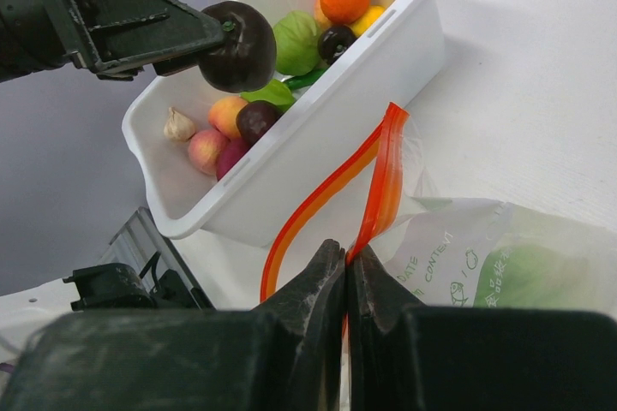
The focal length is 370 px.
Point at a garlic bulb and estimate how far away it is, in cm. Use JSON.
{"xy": [180, 128], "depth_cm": 55.7}
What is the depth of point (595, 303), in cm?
31.4
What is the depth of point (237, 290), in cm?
50.1
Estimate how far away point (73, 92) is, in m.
0.567
